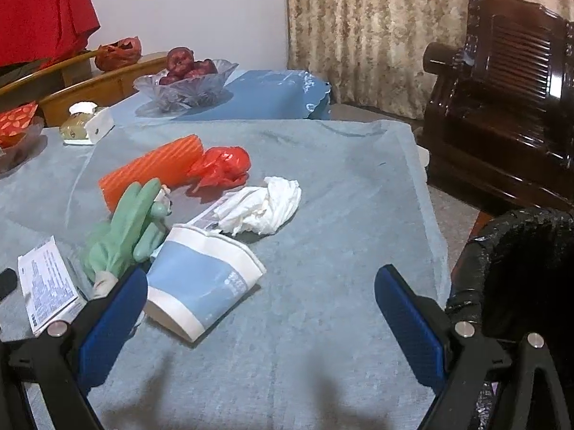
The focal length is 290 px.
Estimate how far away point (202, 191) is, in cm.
35.0
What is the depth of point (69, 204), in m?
0.36
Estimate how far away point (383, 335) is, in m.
0.17
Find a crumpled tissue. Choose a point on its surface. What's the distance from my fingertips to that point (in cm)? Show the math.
Where the fingertips would meet: at (264, 270), depth ≈ 12.9 cm
Crumpled tissue: at (266, 206), depth ≈ 27.0 cm
Ahead = object depth - fingertip depth = 27.0 - 12.9 = 14.1 cm
Right of the fingertips ≈ 0.3 cm
Down from the fingertips ≈ -2.2 cm
Straight-line distance = sqrt(ahead^2 + right^2 + down^2) = sqrt(14.1^2 + 0.3^2 + (-2.2)^2) = 14.3 cm
